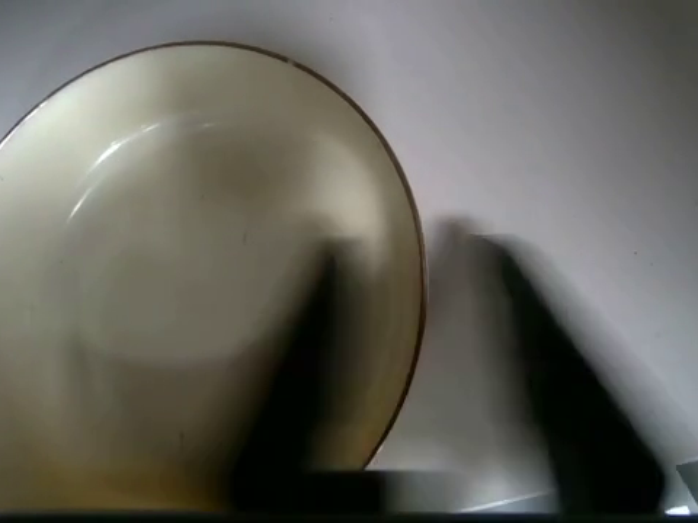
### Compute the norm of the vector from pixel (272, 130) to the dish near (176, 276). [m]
0.061

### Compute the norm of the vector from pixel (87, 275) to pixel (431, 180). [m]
0.128

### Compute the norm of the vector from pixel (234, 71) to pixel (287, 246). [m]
0.061

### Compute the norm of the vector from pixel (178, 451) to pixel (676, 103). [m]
0.214

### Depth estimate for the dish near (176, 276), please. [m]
0.172

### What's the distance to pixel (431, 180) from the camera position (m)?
0.180

